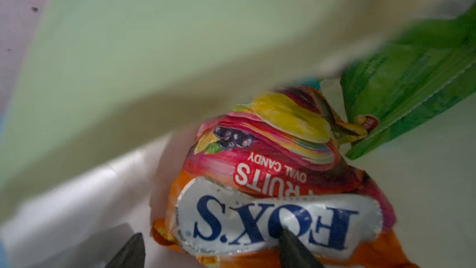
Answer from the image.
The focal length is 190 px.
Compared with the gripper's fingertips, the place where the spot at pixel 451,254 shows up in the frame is lower.
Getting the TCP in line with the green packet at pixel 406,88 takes 11.7 centimeters to the right and 5.5 centimeters up.
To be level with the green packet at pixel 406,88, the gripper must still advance 5.0 centimeters.
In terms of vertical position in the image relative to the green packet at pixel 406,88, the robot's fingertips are further down.
